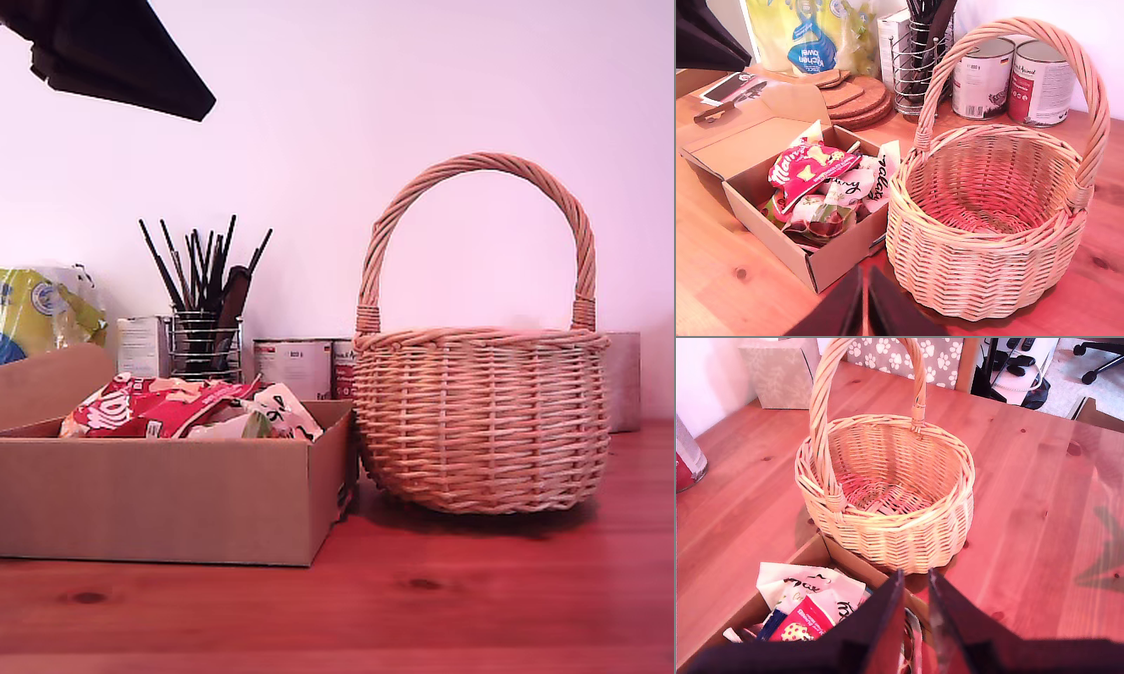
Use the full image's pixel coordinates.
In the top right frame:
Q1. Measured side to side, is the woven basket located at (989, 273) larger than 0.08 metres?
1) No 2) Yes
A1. 2)

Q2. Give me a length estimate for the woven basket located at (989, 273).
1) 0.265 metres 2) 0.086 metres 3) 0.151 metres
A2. 1)

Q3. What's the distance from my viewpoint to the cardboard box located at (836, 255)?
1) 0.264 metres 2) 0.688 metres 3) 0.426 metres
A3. 3)

